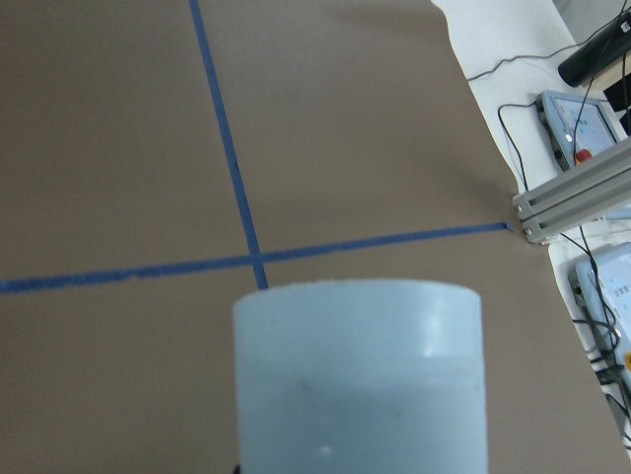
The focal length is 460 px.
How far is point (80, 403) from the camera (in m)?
0.301
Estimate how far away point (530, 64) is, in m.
1.031
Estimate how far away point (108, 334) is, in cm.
32.5
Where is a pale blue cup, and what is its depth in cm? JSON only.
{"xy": [360, 372], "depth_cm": 10.7}
